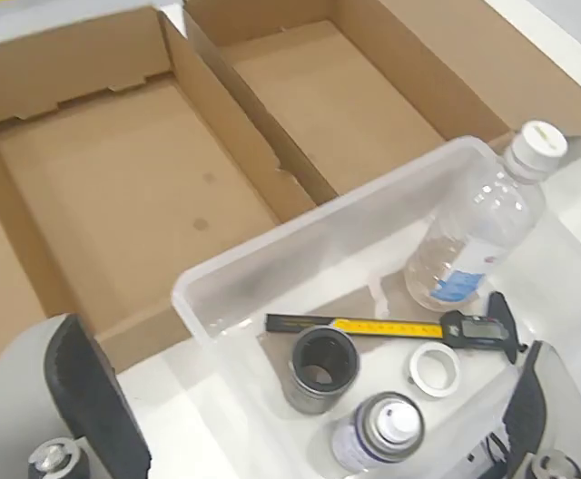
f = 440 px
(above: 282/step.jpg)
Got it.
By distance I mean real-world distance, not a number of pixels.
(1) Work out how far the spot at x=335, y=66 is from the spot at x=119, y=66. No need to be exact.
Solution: 25 centimetres
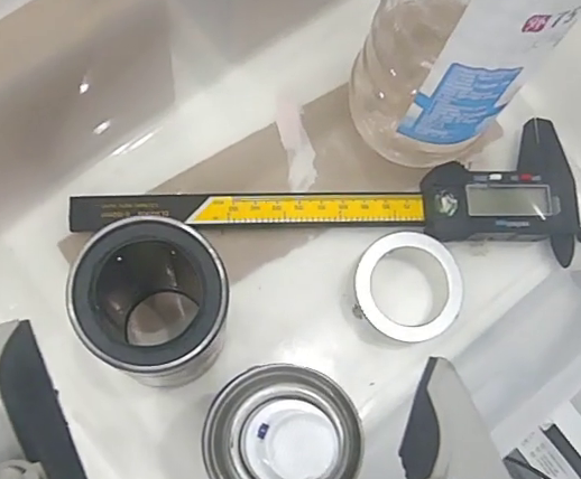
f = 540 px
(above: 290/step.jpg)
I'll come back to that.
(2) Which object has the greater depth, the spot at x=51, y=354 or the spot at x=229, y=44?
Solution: The spot at x=229, y=44
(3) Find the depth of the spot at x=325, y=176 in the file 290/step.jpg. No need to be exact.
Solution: 27 centimetres
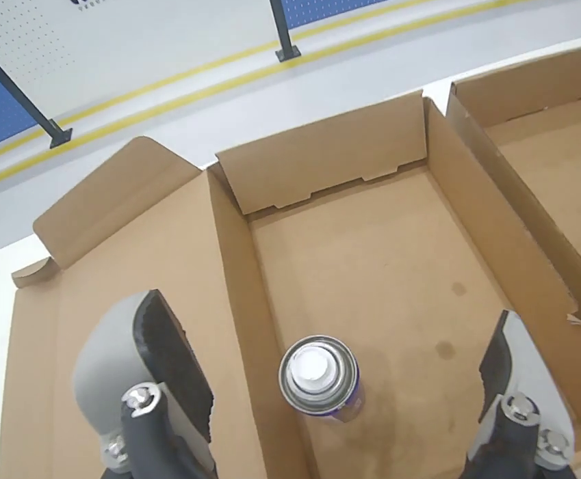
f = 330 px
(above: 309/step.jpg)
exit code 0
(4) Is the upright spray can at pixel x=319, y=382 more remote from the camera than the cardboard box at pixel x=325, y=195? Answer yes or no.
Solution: No
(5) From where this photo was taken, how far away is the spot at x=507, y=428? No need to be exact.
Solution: 7 centimetres
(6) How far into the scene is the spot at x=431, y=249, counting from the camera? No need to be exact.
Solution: 29 centimetres
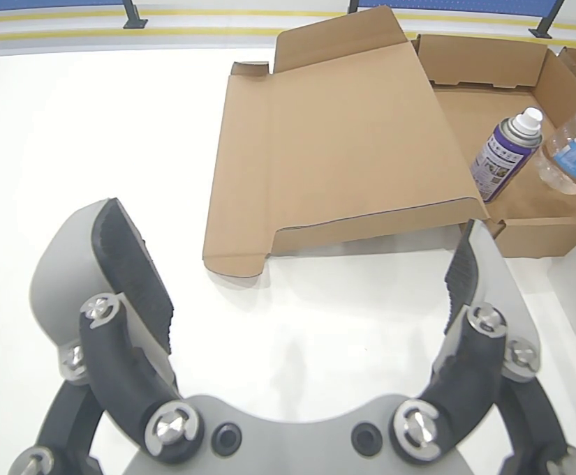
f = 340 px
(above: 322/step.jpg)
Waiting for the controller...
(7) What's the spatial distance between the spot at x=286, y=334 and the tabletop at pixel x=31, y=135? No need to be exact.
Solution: 41 centimetres
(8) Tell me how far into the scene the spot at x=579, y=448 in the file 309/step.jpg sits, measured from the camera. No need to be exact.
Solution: 14 centimetres
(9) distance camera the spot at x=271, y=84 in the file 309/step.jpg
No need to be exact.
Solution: 201 centimetres
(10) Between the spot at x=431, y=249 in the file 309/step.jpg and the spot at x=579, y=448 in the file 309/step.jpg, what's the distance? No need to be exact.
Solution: 19 centimetres
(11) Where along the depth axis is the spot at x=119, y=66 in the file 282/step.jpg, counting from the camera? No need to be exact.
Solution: 49 centimetres
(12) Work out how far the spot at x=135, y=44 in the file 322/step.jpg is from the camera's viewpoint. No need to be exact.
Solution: 198 centimetres
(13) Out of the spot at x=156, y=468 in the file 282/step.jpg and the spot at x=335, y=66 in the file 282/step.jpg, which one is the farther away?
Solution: The spot at x=335, y=66 in the file 282/step.jpg
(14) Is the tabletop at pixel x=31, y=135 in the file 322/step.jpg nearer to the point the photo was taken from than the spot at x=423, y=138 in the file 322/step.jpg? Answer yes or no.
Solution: No
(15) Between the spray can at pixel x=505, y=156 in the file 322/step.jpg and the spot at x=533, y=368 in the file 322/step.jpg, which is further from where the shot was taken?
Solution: The spray can at pixel x=505, y=156 in the file 322/step.jpg
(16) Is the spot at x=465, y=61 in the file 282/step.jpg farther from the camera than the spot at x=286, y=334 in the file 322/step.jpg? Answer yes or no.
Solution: Yes
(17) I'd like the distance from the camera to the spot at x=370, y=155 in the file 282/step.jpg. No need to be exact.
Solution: 50 centimetres
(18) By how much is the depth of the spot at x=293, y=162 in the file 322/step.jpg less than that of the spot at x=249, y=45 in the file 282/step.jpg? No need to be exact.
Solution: 20 centimetres
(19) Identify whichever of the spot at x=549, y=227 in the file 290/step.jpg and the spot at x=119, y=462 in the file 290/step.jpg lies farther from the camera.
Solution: The spot at x=549, y=227 in the file 290/step.jpg
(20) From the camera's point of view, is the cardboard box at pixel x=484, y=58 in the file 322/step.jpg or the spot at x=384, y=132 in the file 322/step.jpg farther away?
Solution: The cardboard box at pixel x=484, y=58 in the file 322/step.jpg
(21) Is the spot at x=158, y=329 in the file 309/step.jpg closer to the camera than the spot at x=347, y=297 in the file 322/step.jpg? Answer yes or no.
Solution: Yes
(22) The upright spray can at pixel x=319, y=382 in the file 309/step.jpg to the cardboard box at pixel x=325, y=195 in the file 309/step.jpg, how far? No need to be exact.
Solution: 24 centimetres
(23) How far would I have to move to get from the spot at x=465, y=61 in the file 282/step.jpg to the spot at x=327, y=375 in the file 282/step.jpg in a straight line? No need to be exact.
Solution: 41 centimetres
